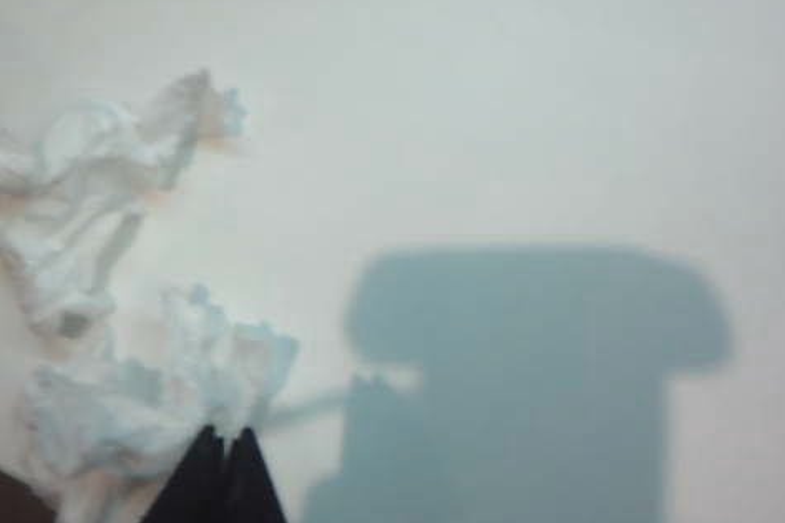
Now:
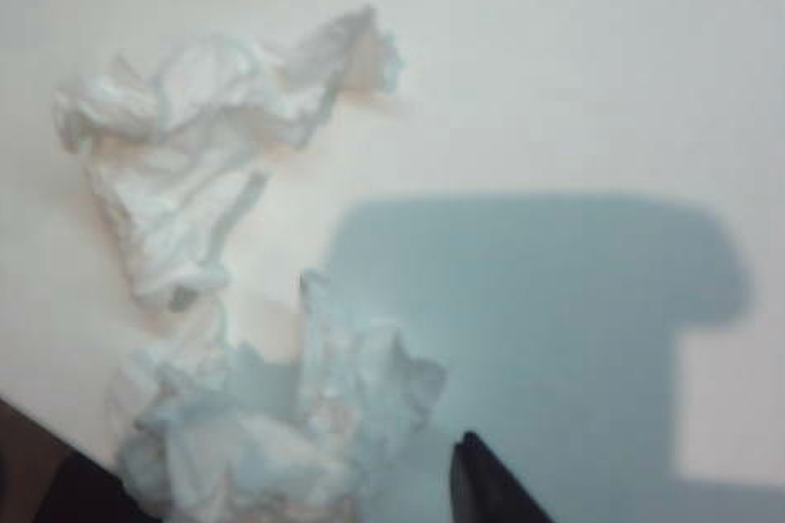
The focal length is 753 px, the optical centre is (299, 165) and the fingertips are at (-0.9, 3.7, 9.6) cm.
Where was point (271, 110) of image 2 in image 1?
[133, 159]
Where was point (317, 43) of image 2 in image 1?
[166, 101]
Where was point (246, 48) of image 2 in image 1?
[110, 110]
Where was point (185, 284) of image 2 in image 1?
[71, 310]
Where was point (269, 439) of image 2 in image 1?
[121, 410]
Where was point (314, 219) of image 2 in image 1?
[181, 246]
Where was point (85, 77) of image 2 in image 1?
out of view
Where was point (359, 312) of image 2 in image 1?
[216, 315]
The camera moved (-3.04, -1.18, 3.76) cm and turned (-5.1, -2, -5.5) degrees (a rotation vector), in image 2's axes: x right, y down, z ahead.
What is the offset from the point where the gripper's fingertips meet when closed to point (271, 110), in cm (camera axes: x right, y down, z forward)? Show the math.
In image 1: (133, 159)
Lens distortion: small
Without the rotation = (133, 159) rotated by (5.1, 2, 5.5) degrees = (164, 77)
Shift in x = 164 - 271 = -107 px
Pixels from centre = 164 - 299 = -135 px
Depth = (focal length * move right - pixels from centre * move ahead) / shift = (753 * (-3.04) - (-135) * 3.76) / (-107) = (-2289.12 - (-507.6)) / (-107) = -1781.52 / (-107) = 16.6 cm
Right of the camera = (x - centre x) * depth / focal length = (271 - 299) * 16.6 / 753 = -0.6 cm
Down from the camera = (y - centre y) * depth / focal length = (110 - 165) * 16.6 / 753 = -1.2 cm
From the fingertips = (right, down, depth) - fingertips = (-0.6, -1.2, 16.6) - (-0.9, 3.7, 9.6) = (0.3, -4.9, 7.0) cm
Between the fingers? no
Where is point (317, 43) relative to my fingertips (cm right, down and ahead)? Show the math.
In image 1: (166, 101)
Lens distortion: small
Without the rotation = (166, 101) rotated by (5.1, 2, 5.5) degrees = (201, 22)
Shift in x = 201 - 317 = -116 px
Pixels from centre = 201 - 299 = -98 px
Depth = (focal length * move right - pixels from centre * move ahead) / shift = (753 * (-3.04) - (-98) * 3.76) / (-116) = (-2289.12 - (-368.48)) / (-116) = -1920.64 / (-116) = 16.6 cm
Right of the camera = (x - centre x) * depth / focal length = (317 - 299) * 16.6 / 753 = 0.4 cm
Down from the camera = (y - centre y) * depth / focal length = (43 - 165) * 16.6 / 753 = -2.7 cm
From the fingertips = (right, down, depth) - fingertips = (0.4, -2.7, 16.6) - (-0.9, 3.7, 9.6) = (1.3, -6.4, 7.0) cm
Between the fingers? no
